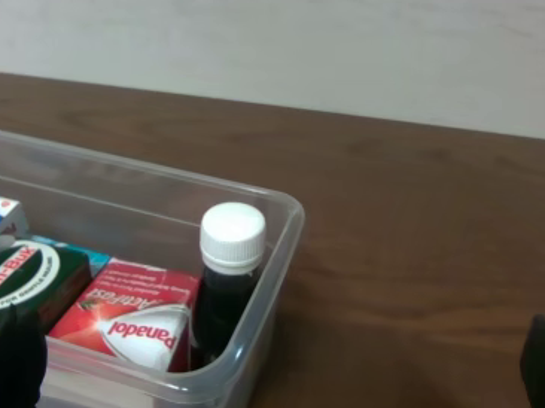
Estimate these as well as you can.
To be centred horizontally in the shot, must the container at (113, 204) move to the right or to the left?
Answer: right
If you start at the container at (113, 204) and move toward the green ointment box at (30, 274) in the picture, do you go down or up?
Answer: down
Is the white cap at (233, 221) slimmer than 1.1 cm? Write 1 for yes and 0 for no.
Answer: 0
